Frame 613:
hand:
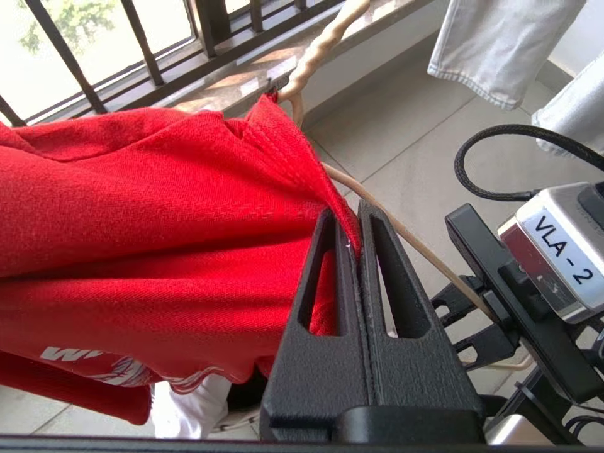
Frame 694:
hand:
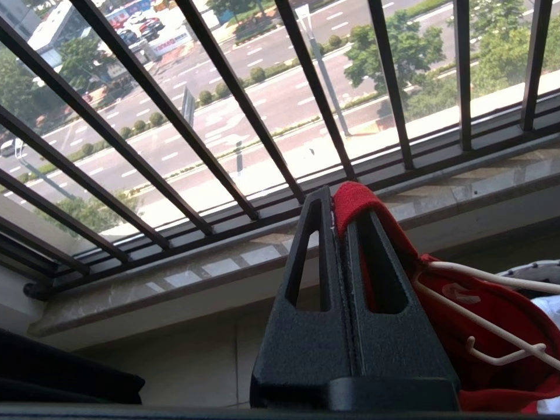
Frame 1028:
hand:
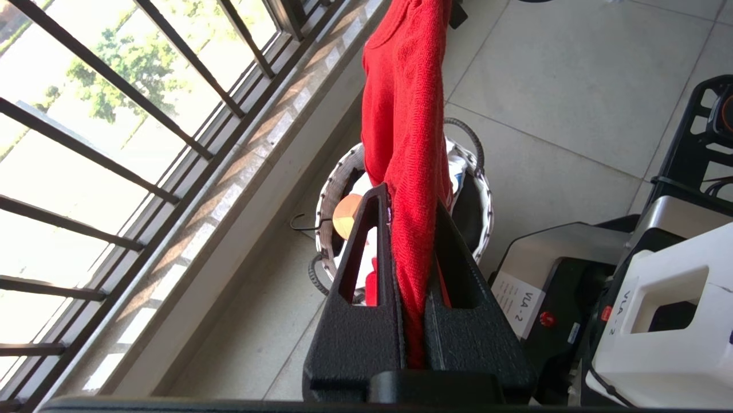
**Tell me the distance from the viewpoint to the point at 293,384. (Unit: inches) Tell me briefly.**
It's about 40.3 inches away.

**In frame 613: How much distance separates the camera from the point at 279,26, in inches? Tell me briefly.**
Approximately 38.1 inches.

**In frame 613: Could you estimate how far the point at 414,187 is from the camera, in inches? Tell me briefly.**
Looks like 46.5 inches.

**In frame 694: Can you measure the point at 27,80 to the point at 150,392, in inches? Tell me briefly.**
36.8 inches or so.

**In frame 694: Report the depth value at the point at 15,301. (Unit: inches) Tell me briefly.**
I'd estimate 41.9 inches.

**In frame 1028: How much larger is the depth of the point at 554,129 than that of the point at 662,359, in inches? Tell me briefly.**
That's about 31.6 inches.

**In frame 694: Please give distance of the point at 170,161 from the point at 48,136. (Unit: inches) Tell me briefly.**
~9.2 inches

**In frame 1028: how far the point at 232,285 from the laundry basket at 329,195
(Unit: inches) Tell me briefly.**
Close to 18.3 inches.

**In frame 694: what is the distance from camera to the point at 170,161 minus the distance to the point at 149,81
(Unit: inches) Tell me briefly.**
7.2 inches farther.

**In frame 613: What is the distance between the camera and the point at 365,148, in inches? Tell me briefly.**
49.2 inches or so.

